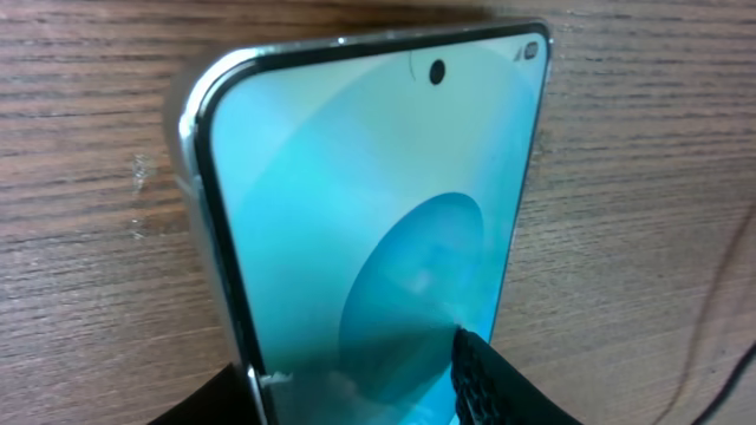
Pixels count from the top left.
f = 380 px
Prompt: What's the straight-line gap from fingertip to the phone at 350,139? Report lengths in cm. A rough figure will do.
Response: 6 centimetres

